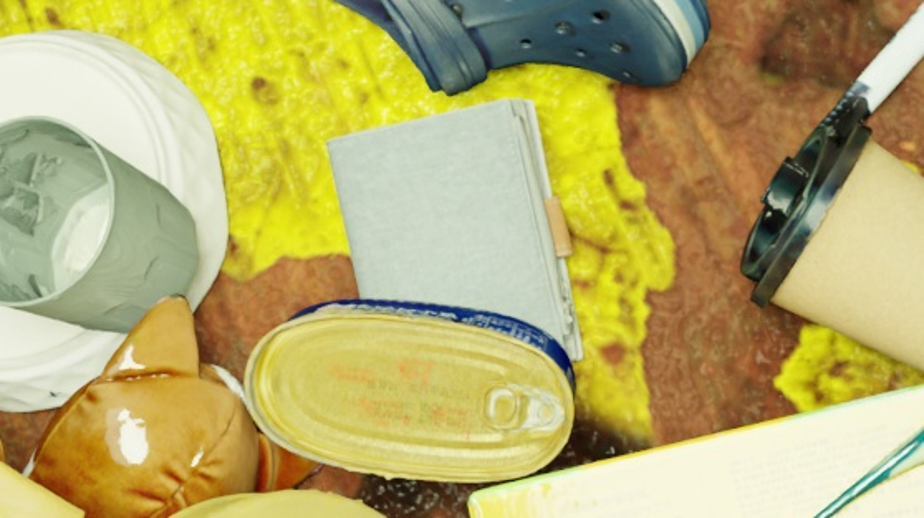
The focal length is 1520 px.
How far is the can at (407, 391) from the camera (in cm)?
69.4
